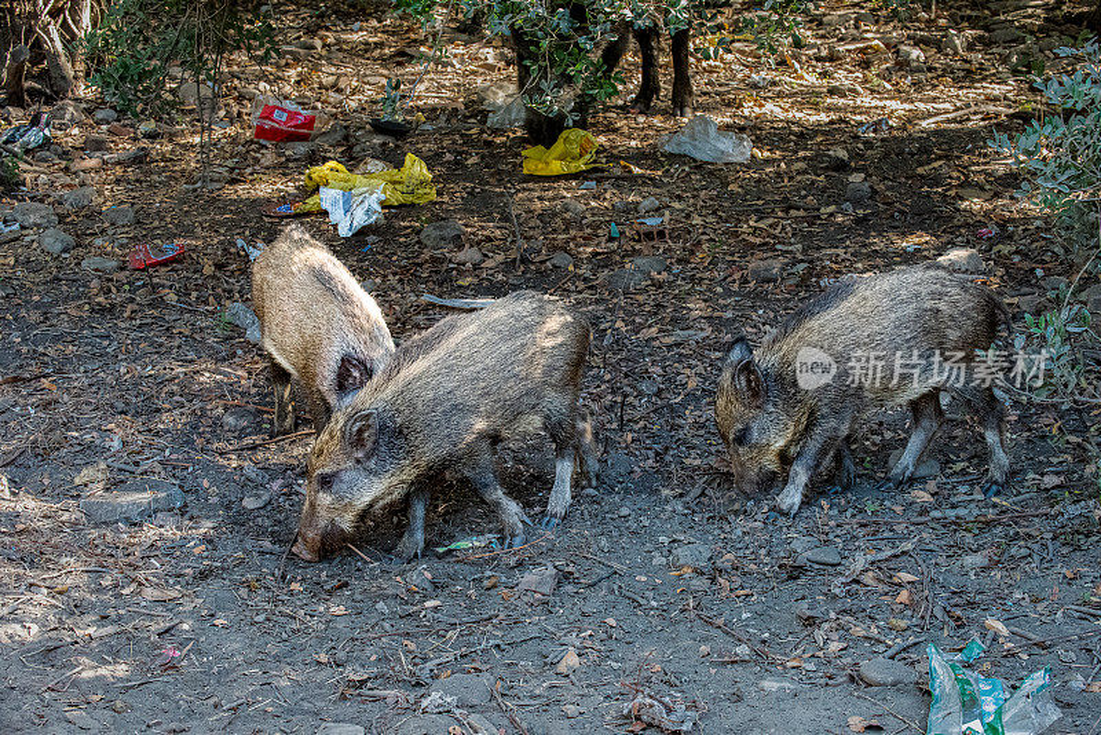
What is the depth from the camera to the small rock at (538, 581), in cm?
500.4
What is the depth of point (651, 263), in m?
8.484
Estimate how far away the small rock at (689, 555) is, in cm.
521.9
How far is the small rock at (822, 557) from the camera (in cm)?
505.5
